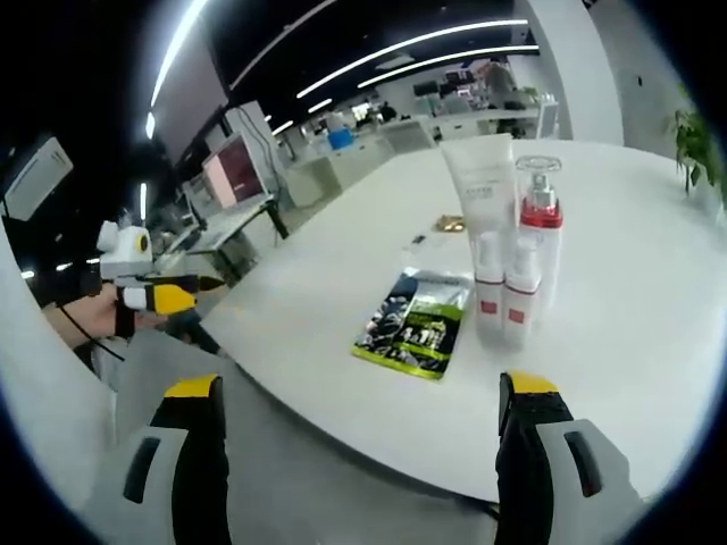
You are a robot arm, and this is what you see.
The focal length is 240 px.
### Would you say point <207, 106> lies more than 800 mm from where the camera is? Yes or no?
No

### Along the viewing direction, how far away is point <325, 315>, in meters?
Point <325, 315> sits about 0.359 m away.

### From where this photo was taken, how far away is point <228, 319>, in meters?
It's 0.468 m away.

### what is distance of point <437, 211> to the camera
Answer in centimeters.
Somewhere near 48.4 cm.

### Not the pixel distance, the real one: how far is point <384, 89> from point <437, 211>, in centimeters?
It comes to 469.0 cm.

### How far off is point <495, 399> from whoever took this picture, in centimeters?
About 16.8 cm from the camera.

